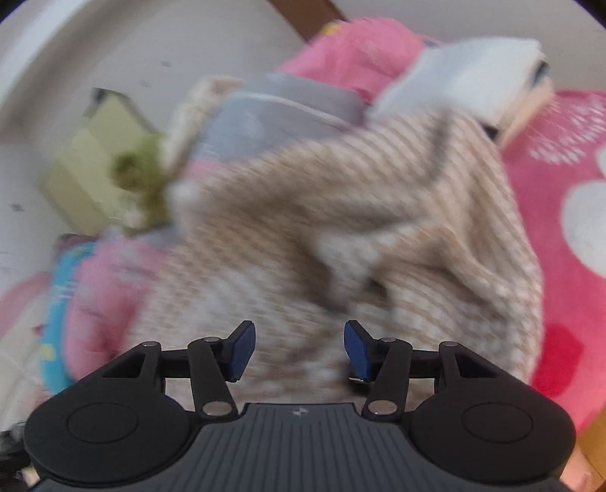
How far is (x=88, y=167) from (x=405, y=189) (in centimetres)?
230.3

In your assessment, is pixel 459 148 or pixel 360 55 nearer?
pixel 459 148

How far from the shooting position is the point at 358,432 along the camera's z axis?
0.159ft

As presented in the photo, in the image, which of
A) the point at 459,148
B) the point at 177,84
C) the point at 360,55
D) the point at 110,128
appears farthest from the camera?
the point at 177,84

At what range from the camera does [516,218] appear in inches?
6.23

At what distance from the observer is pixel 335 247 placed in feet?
0.67

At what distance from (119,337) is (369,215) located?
0.64 m

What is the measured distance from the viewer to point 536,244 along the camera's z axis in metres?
0.17

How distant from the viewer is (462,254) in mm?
156

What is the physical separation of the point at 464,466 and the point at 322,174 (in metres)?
0.19

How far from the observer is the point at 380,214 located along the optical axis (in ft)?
0.63

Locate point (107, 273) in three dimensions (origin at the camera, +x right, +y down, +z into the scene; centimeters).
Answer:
(-44.8, 3.3, 54.7)

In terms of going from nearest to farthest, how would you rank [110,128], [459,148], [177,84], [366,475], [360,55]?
1. [366,475]
2. [459,148]
3. [360,55]
4. [110,128]
5. [177,84]

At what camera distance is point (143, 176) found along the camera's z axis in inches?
17.78

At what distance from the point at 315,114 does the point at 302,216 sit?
0.37 meters

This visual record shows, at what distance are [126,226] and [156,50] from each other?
90.67 inches

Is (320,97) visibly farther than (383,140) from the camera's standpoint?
Yes

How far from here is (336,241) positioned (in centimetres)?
20.8

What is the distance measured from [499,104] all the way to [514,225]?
6.61 inches

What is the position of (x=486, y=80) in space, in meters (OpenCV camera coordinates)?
(0.218, -0.211, 0.230)

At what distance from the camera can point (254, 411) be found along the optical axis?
0.06 m

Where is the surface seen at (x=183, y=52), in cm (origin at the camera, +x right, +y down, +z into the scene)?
(-102.0, -180.1, 181.9)

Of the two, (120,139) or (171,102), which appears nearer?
(120,139)
